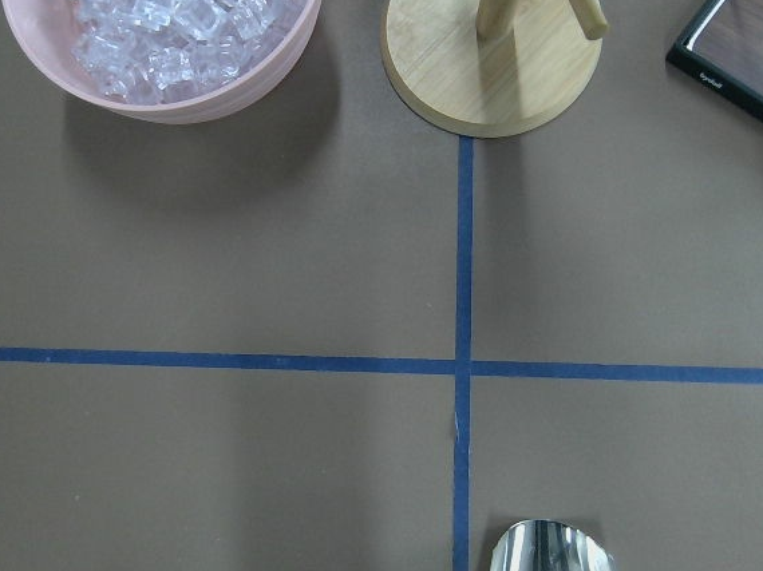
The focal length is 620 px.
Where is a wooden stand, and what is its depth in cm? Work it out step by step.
Pixel: (489, 52)
Endpoints: (383, 55), (599, 55)
Apparent size = 599 - 383 = 216 px
Physical size: about 14.5 cm
Depth = focal length * physical size / apparent size = 620 * 14.5 / 216 = 41.6 cm
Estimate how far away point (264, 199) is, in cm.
43.7
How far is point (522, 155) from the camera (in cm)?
42.4
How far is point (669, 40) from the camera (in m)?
0.424
